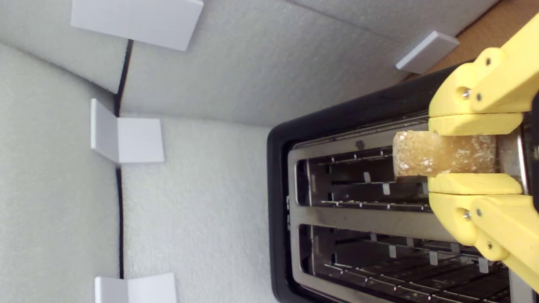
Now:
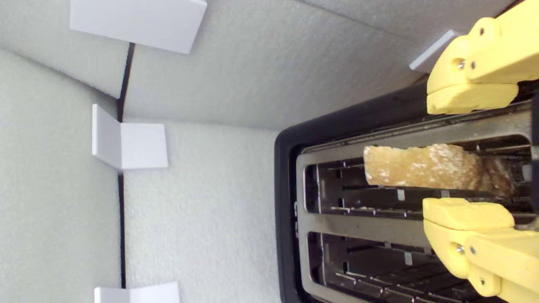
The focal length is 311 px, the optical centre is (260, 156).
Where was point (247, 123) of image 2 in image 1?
[240, 120]
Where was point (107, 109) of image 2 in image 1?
[105, 104]
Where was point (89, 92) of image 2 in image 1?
[88, 87]
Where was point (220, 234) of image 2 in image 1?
[215, 226]
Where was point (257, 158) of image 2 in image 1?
[250, 153]
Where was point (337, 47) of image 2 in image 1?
[327, 46]
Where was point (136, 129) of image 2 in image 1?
[133, 124]
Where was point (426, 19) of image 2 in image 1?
[411, 21]
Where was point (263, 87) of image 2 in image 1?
[256, 84]
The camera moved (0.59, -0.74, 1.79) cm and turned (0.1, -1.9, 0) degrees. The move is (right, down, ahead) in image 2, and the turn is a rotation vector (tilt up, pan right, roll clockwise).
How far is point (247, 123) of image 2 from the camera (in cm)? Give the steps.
Match in image 1: (240, 120)
Lens distortion: small
With the camera's turn undone = (240, 120) rotated by (-0.1, 1.9, 0) degrees = (250, 121)
Disparity in x = 250 - 247 = 3 px, too small to triangulate
Depth ~ 56.9 cm
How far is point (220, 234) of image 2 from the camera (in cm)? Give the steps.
Match in image 1: (215, 226)
Lens distortion: small
With the camera's turn undone = (215, 226) rotated by (-0.1, 1.9, 0) degrees = (225, 226)
Disparity in y = 226 - 234 = -8 px, too small to triangulate
Depth ~ 44.6 cm
